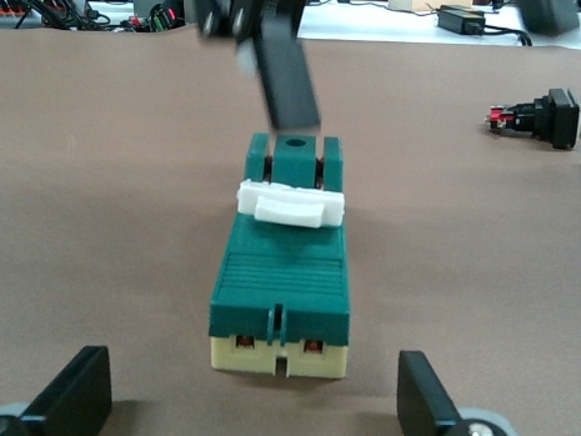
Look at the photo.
For this image, determine the depth of the load switch seen at (280,264). Answer: 16.9 centimetres.
camera to point (284,435) distance pls Answer: 14.6 centimetres.
Is the separation between point (359,285) and the camera under 9 centimetres? Return a boolean. Answer: False
